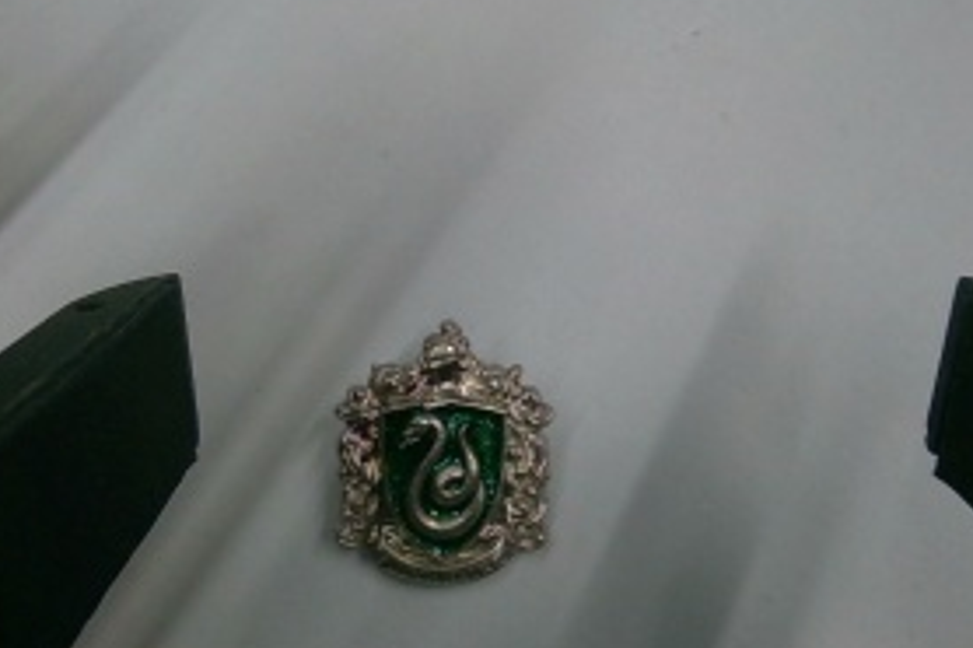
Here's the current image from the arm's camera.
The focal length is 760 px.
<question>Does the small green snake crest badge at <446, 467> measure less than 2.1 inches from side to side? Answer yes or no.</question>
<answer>Yes.</answer>
